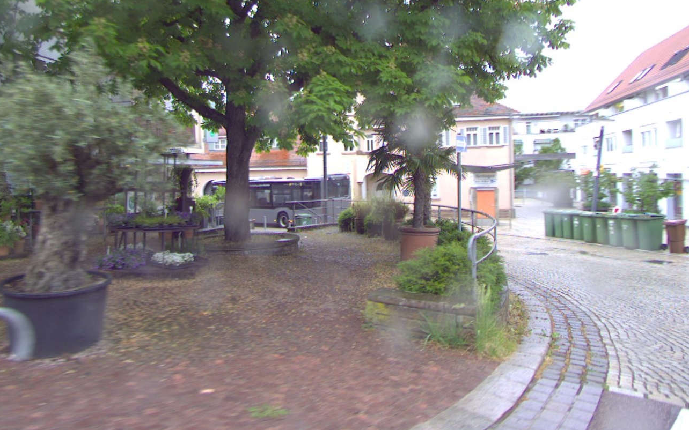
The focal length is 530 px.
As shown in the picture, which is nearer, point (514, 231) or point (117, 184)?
point (117, 184)

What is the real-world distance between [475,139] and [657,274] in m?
28.8

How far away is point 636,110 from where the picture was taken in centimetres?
3913

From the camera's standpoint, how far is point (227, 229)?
10.7m

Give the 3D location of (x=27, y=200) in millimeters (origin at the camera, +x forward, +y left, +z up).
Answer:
(10281, 6513, 284)

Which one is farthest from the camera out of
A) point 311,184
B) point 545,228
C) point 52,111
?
point 311,184

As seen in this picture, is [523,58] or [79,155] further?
[523,58]

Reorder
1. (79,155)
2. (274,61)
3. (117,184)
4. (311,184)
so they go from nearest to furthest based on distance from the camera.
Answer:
(79,155), (117,184), (274,61), (311,184)

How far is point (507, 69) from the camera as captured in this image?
8621 millimetres

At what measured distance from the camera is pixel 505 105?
39023 mm

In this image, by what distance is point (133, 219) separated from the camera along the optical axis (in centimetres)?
720

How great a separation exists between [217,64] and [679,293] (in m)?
8.19

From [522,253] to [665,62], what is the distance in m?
32.3

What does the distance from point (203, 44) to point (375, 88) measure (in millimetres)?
2454

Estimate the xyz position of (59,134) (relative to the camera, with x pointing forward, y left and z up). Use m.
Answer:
(3.99, 2.27, 0.61)

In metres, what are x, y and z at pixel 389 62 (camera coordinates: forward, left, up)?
(6.71, -0.57, 1.86)

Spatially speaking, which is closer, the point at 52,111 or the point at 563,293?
the point at 52,111

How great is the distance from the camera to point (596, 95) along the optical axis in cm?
5476

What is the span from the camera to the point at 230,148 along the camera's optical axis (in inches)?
413

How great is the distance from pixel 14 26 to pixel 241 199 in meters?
4.99

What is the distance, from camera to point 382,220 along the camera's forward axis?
14231mm

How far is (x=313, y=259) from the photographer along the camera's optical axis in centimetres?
904

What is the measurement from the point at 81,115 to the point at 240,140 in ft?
22.1
